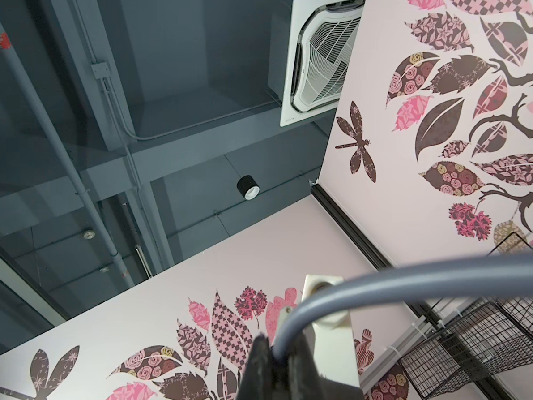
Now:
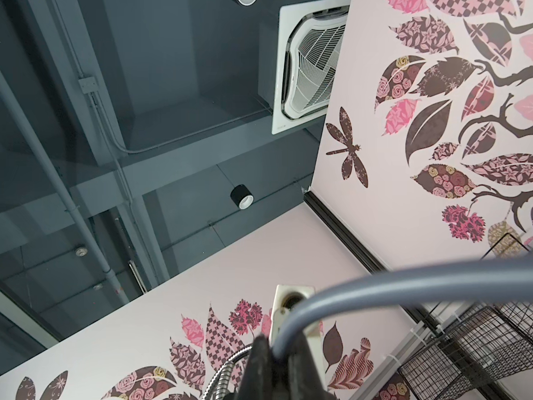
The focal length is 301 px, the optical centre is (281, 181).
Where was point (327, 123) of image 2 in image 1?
[338, 117]
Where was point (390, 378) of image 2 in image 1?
[390, 369]
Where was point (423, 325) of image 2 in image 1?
[424, 319]
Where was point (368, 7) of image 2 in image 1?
[384, 2]
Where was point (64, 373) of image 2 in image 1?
[76, 348]
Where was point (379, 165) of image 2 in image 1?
[388, 160]
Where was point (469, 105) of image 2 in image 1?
[481, 104]
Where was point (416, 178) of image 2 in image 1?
[424, 175]
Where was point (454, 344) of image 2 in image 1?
[455, 338]
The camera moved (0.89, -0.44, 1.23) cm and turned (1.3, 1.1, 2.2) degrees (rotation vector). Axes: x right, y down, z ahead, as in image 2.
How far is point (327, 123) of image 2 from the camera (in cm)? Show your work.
In image 1: (338, 117)
Lens distortion: small
Without the rotation = (338, 117) rotated by (-1.3, -1.1, -2.2) degrees = (329, 122)
Shift in x = 329 − 327 = 2 px, too small to triangulate
Depth by eye ≈ 89.2 cm
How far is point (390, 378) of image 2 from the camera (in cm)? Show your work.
In image 1: (390, 369)
Lens distortion: small, but non-square pixels can throw off triangulation
Depth by eye ≈ 72.3 cm
